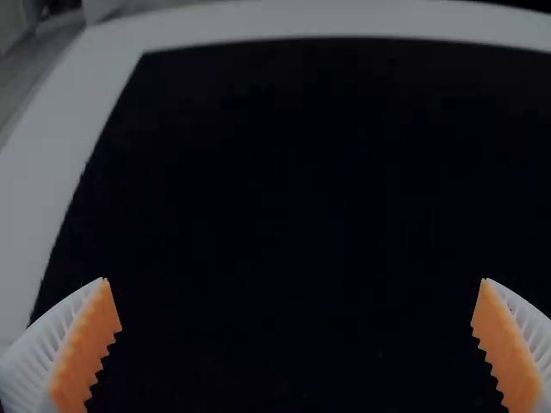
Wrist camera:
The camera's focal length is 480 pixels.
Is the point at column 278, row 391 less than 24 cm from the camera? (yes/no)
No

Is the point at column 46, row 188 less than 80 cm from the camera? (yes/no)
Yes

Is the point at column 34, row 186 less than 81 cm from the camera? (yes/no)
Yes

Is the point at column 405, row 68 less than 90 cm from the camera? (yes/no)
Yes

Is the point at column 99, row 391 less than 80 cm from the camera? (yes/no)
Yes

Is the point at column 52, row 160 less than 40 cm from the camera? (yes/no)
No

